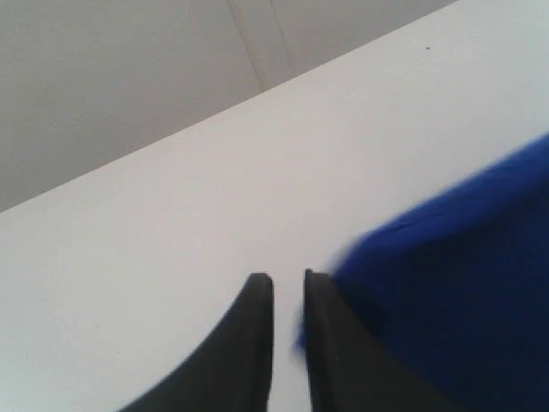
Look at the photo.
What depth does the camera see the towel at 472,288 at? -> 19.2 centimeters.
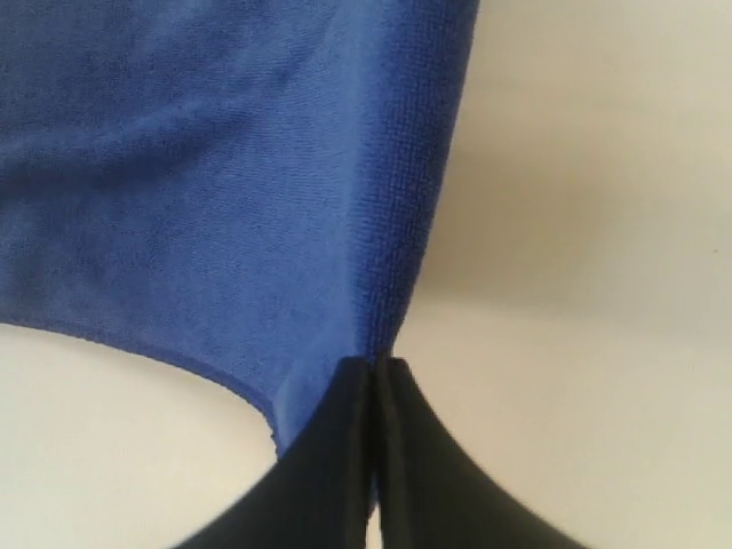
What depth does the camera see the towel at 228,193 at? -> 24.0 centimeters.
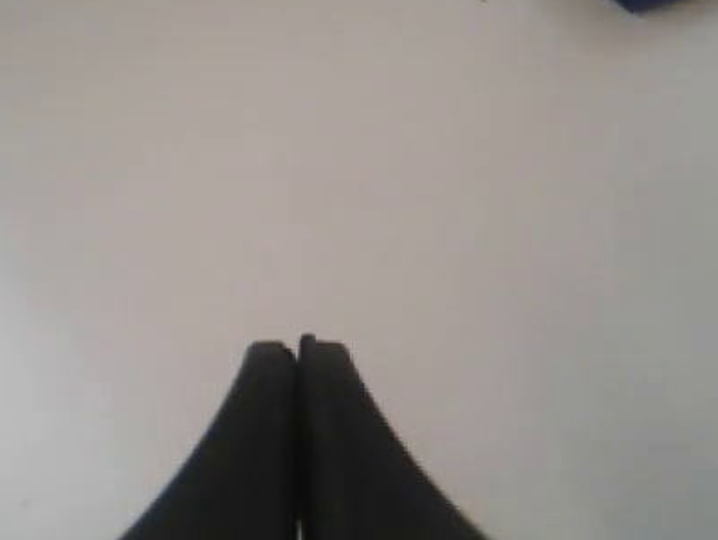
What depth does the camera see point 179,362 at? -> 30.7 centimeters.
